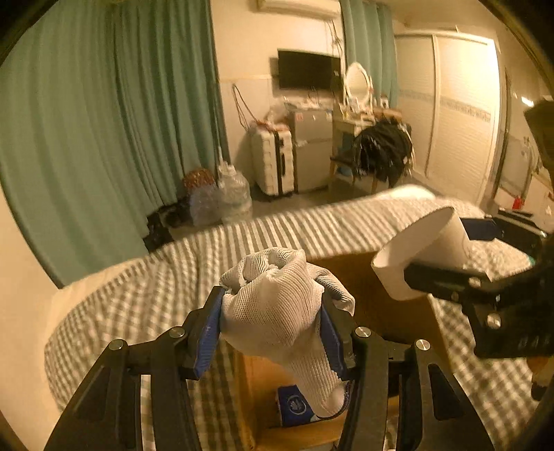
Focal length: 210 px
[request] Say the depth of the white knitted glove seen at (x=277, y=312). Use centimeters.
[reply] 8.8
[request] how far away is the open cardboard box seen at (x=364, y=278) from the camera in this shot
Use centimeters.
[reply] 27.3
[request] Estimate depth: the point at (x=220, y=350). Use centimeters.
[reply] 23.0
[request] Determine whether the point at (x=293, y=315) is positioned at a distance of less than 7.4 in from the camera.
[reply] Yes.
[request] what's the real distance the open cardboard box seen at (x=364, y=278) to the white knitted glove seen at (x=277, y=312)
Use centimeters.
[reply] 22.7
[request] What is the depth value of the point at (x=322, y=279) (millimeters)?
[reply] 119
